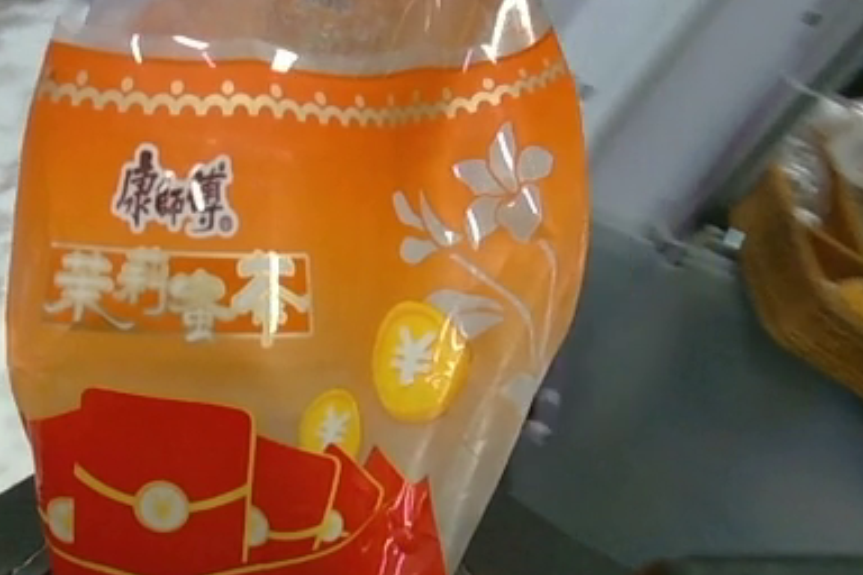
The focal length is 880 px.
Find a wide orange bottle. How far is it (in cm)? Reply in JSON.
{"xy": [295, 356], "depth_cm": 7.1}
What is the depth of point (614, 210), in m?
0.811
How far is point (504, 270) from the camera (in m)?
0.081
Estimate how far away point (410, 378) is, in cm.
7.6
